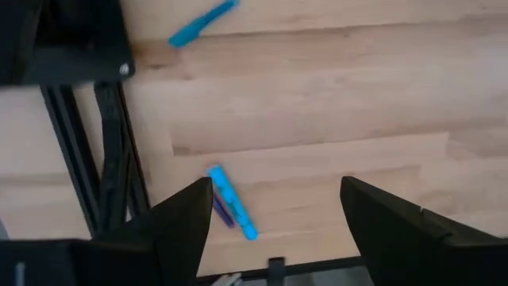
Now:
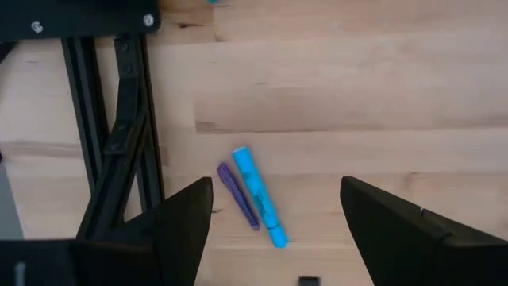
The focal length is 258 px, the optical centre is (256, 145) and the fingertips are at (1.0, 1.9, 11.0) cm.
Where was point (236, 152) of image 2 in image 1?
[210, 169]
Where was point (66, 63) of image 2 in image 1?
[46, 106]
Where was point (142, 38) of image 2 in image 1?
[119, 84]
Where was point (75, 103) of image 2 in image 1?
[61, 141]
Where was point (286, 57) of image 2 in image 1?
[245, 89]
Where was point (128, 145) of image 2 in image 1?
[120, 180]
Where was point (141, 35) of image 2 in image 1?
[118, 81]
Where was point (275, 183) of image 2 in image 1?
[244, 190]
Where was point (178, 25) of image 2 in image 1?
[151, 67]
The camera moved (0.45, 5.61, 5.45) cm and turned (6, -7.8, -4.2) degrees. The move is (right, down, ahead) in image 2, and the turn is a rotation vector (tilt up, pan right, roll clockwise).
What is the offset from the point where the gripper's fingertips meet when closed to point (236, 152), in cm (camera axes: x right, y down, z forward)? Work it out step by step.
In image 1: (210, 169)
Lens distortion: small
With the camera's turn undone = (210, 169) rotated by (-6, 7.8, 4.2) degrees = (243, 194)
Parallax in y = 194 − 152 = 42 px
Pixels from centre = 194 − 145 = 49 px
Depth = (focal length × move down − pixels from centre × move ahead) / parallax = (258 × 5.61 − 49 × 5.45) / 42 = (1447.38 − 267.05) / 42 = 1180.33 / 42 = 28.1 cm
Right of the camera = (x − centre x) × depth / focal length = (236 − 256) × 28.1 / 258 = -2.2 cm
Down from the camera = (y − centre y) × depth / focal length = (152 − 145) × 28.1 / 258 = 0.8 cm
From the fingertips = (right, down, depth) − fingertips = (-2.2, 0.8, 28.1) − (1.0, 1.9, 11.0) = (-3.2, -1.1, 17.1) cm
Is that point where the fingertips would close? no
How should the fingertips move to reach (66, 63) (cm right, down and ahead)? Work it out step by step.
In image 1: (46, 106)
Lens distortion: small
With the camera's turn undone = (46, 106) rotated by (-6, 7.8, 4.2) degrees = (103, 123)
Parallax in y = 123 − 63 = 60 px
Pixels from centre = 123 − 145 = -22 px
Depth = (focal length × move down − pixels from centre × move ahead) / parallax = (258 × 5.61 − (-22) × 5.45) / 60 = (1447.38 − (-119.9)) / 60 = 1567.28 / 60 = 26.1 cm
Right of the camera ≈ -19.5 cm
Down from the camera ≈ -8.5 cm
From the fingertips = (right, down, depth) − fingertips = (-19.5, -8.5, 26.1) − (1.0, 1.9, 11.0) = (-20.5, -10.4, 15.1) cm
Is that point where the fingertips would close? no
